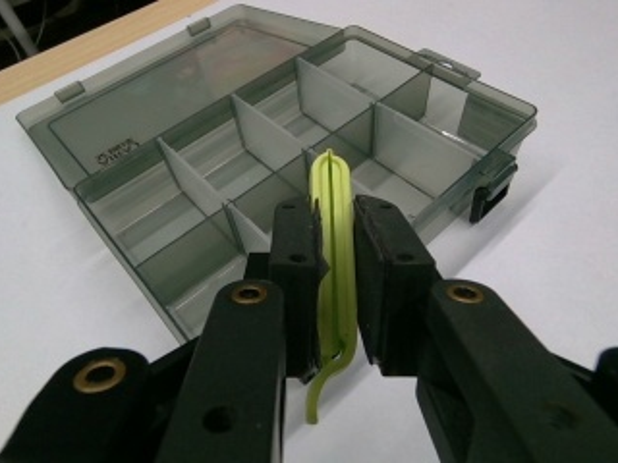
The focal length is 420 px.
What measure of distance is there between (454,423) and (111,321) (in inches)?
7.00

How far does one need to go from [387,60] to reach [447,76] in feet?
0.13

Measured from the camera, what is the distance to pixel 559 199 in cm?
22.4

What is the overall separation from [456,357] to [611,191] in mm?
217

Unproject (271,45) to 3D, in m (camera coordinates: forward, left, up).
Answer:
(0.316, 0.029, 0.142)

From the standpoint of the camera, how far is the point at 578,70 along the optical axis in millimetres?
287

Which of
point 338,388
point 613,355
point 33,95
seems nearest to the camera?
point 613,355

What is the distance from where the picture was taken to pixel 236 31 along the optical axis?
0.34 meters

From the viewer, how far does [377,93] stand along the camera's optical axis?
27.8 cm

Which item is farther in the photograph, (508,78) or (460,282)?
(508,78)

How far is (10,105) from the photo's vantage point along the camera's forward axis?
31.1 centimetres

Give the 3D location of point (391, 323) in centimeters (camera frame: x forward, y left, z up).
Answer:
(7.9, -1.5, -1.7)

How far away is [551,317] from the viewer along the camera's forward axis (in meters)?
0.18

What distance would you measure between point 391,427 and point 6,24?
158.1 centimetres

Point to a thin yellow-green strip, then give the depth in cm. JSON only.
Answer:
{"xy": [335, 251], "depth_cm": 9.5}

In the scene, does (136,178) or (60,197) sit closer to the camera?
(136,178)

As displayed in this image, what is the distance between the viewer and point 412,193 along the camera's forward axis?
0.23 meters

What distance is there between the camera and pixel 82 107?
29.2cm
